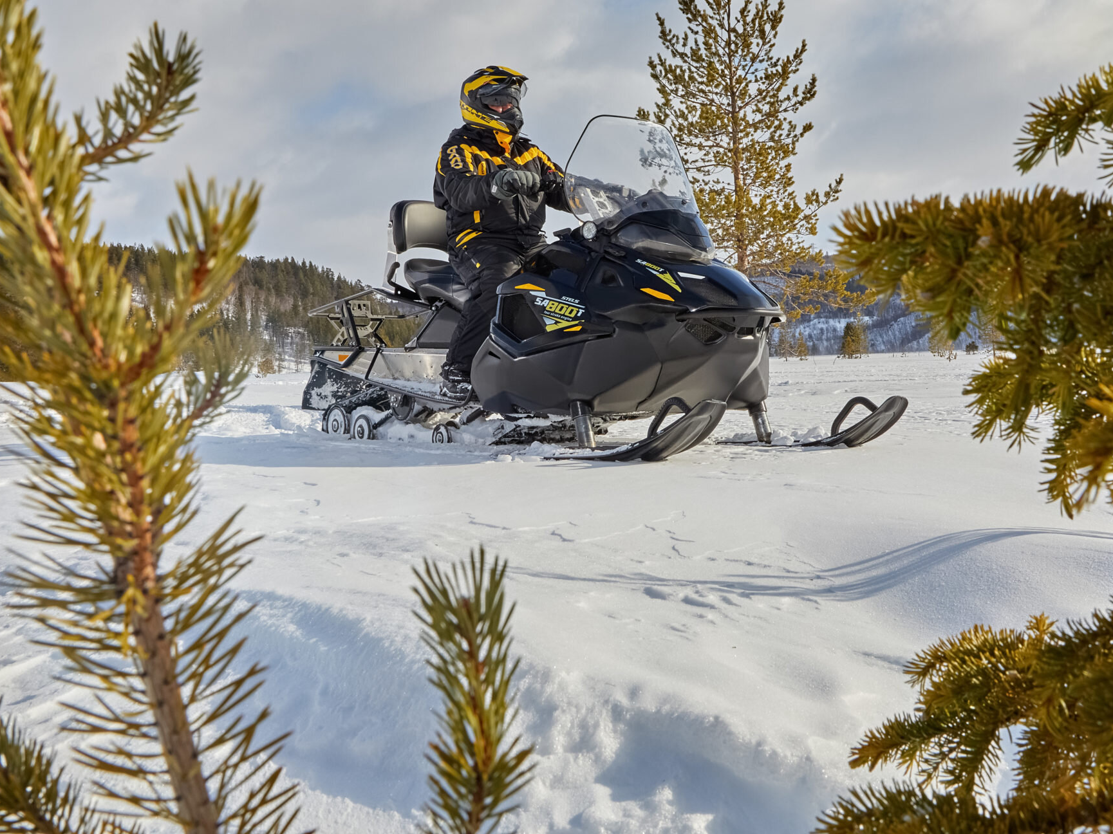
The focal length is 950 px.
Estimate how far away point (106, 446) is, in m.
0.958
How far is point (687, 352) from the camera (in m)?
3.477
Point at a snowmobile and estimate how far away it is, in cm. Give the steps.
Position in the image: (570, 323)
Edge pixels: (313, 352), (897, 397)
Apparent span = √((897 - 313)² + (397 - 352)²) = 586 px
Physical span ≈ 225.2 cm
Distance from the camera = focal length × physical span / apparent span = 950 × 225.2 / 586 = 365.1 cm
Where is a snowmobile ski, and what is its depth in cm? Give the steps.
Position in the image: (852, 432)
Edge pixels: (723, 443), (908, 407)
Apparent span = √((908 - 723)² + (443 - 407)²) = 188 px
Physical span ≈ 67.6 cm
Distance from the camera = focal length × physical span / apparent span = 950 × 67.6 / 188 = 341.6 cm
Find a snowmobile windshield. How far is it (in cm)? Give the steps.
Position in the image: (626, 173)
Edge pixels: (567, 163), (692, 185)
Apparent span = √((692 - 567)² + (185 - 163)²) = 127 px
Physical span ≈ 52.4 cm
Distance from the camera = focal length × physical span / apparent span = 950 × 52.4 / 127 = 392.0 cm
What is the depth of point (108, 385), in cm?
94.1
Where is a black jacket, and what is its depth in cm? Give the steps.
Position in the image: (478, 196)
Edge pixels: (450, 135), (532, 247)
Apparent span = √((532 - 450)² + (247 - 135)²) = 139 px
Physical span ≈ 57.2 cm
Distance from the camera = focal length × physical span / apparent span = 950 × 57.2 / 139 = 390.9 cm
